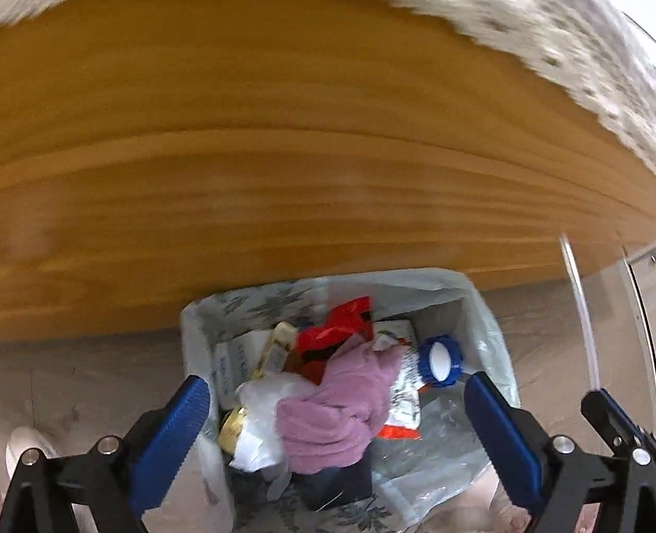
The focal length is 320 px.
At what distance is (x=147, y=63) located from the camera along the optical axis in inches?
2.51

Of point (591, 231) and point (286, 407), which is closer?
point (286, 407)

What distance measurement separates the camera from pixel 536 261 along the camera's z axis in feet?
1.143

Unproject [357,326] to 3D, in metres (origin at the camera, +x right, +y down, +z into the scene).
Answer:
(0.027, 0.055, 0.293)

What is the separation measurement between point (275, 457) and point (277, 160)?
222mm

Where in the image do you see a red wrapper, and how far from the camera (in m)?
[339, 328], 0.280 m

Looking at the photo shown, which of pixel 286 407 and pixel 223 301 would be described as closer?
pixel 286 407

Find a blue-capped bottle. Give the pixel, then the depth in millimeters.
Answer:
(440,361), 296 millimeters

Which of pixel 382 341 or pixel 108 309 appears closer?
pixel 108 309

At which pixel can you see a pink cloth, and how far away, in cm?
(334, 417), 18.3 cm

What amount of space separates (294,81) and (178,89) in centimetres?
3.4

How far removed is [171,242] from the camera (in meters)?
0.155

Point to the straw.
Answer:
(580, 312)

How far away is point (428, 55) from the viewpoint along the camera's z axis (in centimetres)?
7.9

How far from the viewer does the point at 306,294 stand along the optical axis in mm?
254

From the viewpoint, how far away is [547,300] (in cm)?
59.9

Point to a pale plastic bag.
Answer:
(491, 333)

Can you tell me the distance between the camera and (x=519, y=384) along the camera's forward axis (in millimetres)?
495

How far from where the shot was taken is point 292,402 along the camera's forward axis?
0.200 m

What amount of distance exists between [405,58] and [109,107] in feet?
0.292

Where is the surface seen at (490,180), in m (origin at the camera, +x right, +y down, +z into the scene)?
(0.087, -0.047, 0.154)

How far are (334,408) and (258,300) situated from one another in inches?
3.86
